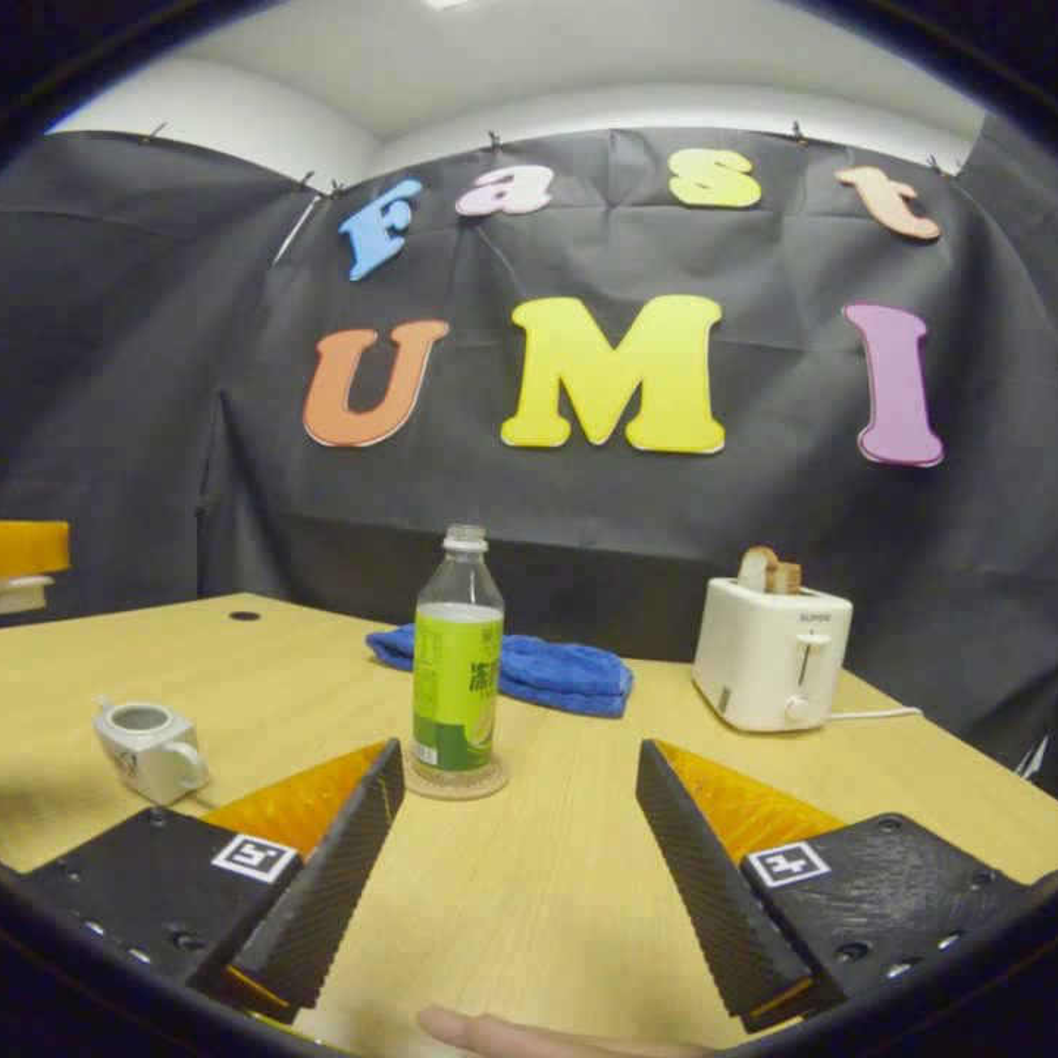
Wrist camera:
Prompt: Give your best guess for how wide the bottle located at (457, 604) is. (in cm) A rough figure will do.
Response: Approx. 6 cm.

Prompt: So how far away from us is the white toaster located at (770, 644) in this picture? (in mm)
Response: Approx. 405 mm.

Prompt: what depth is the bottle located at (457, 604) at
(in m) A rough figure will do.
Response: Approx. 0.30 m.

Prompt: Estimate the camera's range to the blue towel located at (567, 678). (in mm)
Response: Approx. 512 mm.

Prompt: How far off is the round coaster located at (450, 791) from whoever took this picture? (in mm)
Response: Approx. 296 mm.

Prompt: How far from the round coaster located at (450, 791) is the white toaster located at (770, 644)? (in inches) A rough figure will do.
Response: Approx. 13 in.

